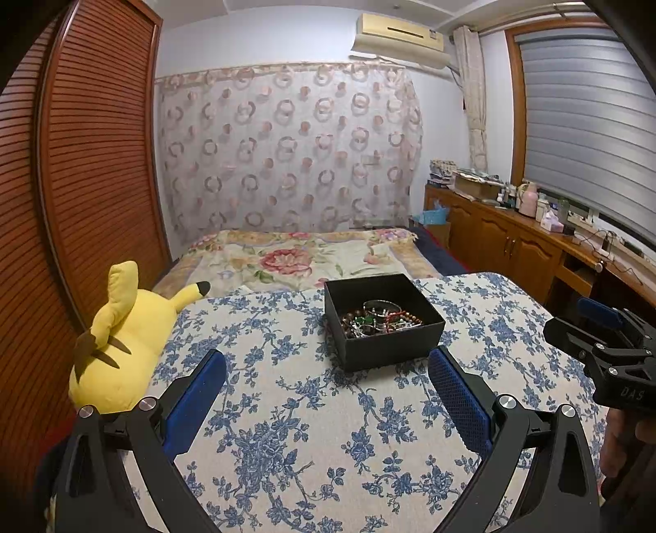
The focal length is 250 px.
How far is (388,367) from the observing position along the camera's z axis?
0.293 meters

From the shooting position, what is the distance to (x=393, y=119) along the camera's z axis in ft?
5.990

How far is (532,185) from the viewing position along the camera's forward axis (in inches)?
47.28

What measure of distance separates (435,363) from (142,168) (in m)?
1.306

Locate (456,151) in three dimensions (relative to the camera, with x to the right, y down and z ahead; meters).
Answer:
(1.283, -1.262, 2.040)

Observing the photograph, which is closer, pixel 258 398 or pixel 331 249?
pixel 258 398

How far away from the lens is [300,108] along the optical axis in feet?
5.625

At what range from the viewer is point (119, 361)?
373mm

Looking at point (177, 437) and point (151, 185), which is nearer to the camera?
point (177, 437)

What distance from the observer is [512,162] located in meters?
1.475

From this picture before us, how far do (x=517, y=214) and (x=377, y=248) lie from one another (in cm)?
106.8

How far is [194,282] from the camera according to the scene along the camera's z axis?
924 mm

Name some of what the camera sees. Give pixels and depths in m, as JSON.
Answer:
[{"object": "yellow plush toy", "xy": [123, 340], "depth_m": 0.423}, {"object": "open black box", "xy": [390, 342], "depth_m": 0.273}, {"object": "floral cover", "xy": [295, 258], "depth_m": 1.235}, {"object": "blue-flowered cloth", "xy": [287, 410], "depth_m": 0.242}]

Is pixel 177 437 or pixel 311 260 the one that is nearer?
pixel 177 437

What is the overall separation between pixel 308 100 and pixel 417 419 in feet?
7.186

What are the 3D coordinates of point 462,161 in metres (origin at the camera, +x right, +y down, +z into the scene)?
(1.301, -1.130, 1.993)

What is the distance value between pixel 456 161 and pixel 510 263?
1341 millimetres

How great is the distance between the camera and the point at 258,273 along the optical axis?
1092 millimetres
